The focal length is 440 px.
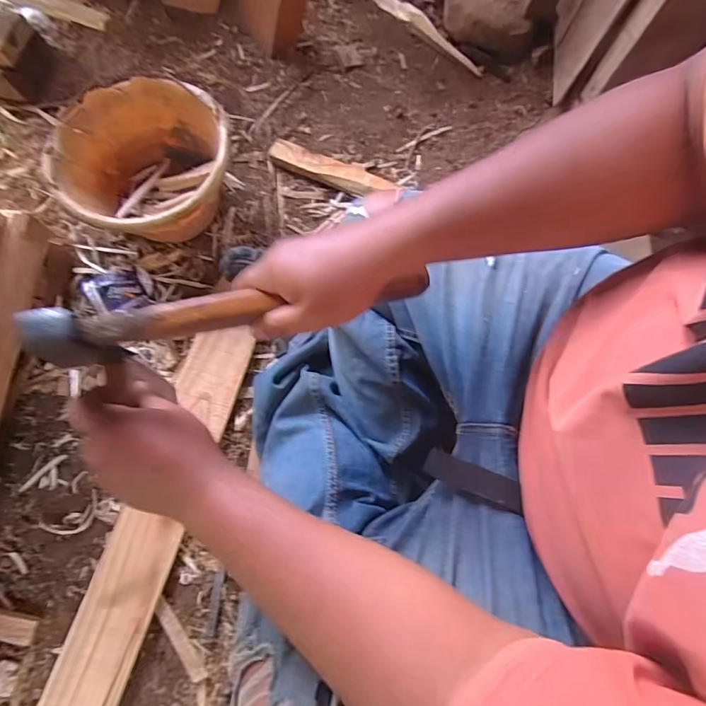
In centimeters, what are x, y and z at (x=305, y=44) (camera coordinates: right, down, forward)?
(-9.3, -59.7, 86.1)

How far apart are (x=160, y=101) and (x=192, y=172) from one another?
4.32 inches

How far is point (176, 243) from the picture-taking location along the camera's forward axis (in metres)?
0.783

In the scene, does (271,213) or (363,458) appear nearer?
(363,458)

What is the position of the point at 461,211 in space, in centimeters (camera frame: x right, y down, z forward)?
(8.0, -10.4, 32.7)

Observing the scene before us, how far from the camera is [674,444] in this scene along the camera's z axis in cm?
26.2

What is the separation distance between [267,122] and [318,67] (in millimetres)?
150

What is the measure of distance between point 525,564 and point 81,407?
1.318 feet

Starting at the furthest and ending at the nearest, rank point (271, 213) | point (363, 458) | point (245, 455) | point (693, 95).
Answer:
point (271, 213)
point (245, 455)
point (363, 458)
point (693, 95)

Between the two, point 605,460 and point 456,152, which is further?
point 456,152

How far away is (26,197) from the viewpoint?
79.9 cm

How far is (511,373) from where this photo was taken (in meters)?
0.441

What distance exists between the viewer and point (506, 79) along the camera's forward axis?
2.786 ft

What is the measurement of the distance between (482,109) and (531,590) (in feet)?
2.637

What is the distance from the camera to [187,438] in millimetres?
369

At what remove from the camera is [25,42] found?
2.653 feet

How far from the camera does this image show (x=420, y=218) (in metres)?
0.332

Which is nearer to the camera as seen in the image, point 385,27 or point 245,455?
point 245,455

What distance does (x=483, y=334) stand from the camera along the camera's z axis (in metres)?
0.464

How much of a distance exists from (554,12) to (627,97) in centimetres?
69.7

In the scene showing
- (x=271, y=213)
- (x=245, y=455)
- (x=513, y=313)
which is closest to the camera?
(x=513, y=313)

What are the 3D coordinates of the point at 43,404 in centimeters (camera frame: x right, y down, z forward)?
(-48.2, 8.1, 69.2)

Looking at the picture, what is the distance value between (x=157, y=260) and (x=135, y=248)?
5.0cm
